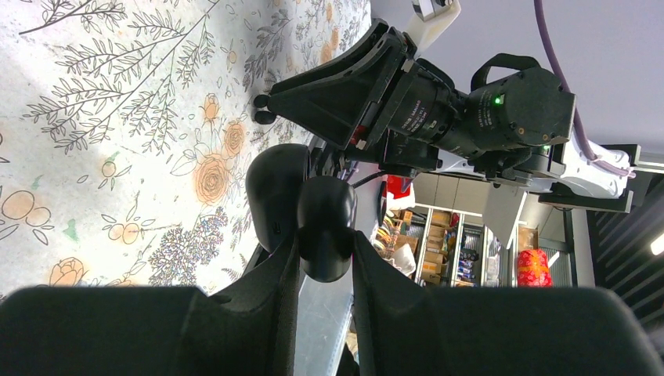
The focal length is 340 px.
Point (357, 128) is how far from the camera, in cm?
approx. 30.2 cm
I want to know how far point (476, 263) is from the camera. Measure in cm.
approx. 409.5 cm
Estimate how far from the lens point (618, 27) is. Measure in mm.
approx. 584 mm
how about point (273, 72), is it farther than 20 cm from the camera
yes
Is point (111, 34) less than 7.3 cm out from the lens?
no
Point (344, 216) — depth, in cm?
approx. 12.5 cm
